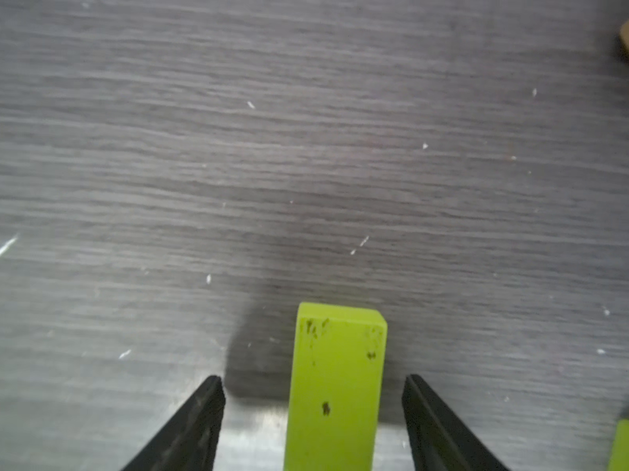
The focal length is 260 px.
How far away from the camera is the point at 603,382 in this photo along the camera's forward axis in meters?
0.095

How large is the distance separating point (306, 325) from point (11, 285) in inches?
4.51

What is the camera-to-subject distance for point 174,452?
0.063 metres

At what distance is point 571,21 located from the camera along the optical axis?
9.3 centimetres

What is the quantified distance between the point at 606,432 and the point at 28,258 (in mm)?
224

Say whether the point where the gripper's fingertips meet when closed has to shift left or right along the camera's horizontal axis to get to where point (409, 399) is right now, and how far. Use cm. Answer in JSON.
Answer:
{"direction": "right", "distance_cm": 3.1}

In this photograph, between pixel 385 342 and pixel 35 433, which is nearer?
pixel 385 342

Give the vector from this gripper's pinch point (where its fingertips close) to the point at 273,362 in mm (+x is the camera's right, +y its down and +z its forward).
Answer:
(-17, -7, 4)

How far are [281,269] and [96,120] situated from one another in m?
0.085

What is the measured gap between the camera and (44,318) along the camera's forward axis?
0.101 m

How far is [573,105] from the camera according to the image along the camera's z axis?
0.093 meters

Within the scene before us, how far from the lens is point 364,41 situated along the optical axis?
0.095 metres

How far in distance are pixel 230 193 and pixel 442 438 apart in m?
0.095

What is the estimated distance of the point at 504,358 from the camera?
0.096 meters

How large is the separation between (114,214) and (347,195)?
0.284ft

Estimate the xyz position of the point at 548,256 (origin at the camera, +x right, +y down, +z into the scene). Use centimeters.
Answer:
(8.5, 0.7, 9.5)

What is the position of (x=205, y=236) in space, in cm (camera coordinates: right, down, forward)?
(-4.0, 0.0, 9.8)

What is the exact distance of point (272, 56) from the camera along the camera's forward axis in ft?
0.315

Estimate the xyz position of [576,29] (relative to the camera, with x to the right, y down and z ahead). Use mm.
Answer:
(93, -68, 93)

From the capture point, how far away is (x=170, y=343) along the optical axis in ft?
0.327

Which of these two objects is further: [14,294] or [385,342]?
[14,294]

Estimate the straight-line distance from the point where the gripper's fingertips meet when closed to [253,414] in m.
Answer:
0.028

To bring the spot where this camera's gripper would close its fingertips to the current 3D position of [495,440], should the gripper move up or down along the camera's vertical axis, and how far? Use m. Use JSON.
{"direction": "down", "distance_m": 0.020}

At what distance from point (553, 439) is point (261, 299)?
0.119 meters
